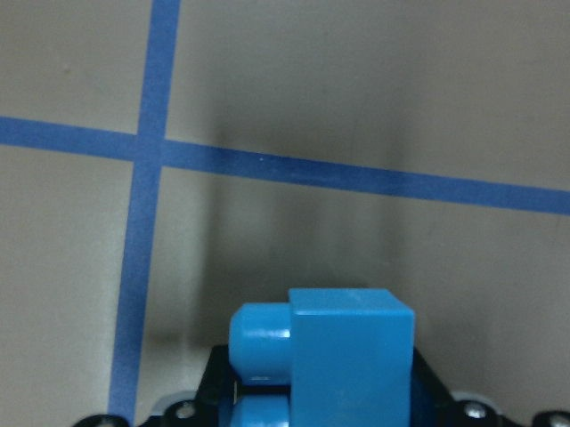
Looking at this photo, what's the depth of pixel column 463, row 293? Approximately 16.7 centimeters.
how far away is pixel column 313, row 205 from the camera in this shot Approximately 16.0 centimeters.
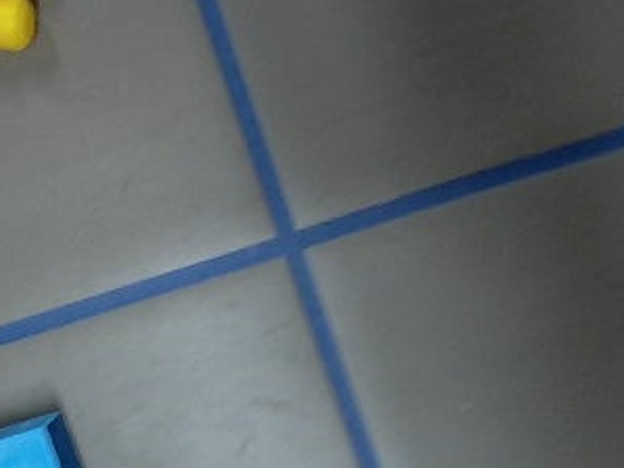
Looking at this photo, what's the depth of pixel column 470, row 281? Approximately 48.5 centimeters.
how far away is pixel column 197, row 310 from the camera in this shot Approximately 48.4 centimeters.
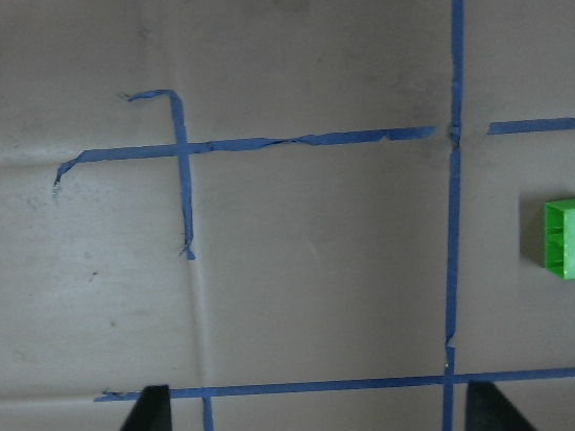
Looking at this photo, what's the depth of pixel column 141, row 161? Approximately 43.1 centimeters.
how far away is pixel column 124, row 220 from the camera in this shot Approximately 44.4 centimeters.
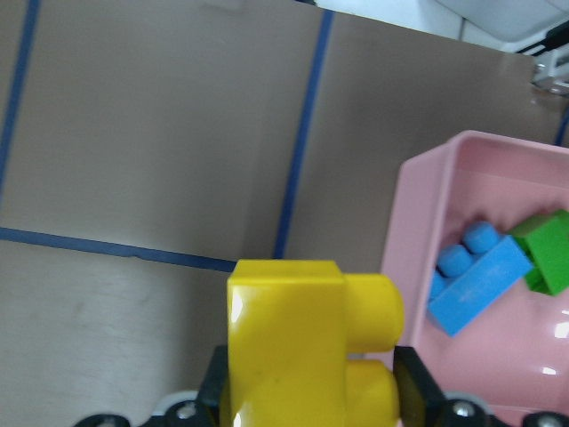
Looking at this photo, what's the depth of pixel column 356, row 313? Approximately 13.9 centimeters.
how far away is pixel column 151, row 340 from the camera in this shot Approximately 36.1 centimeters.
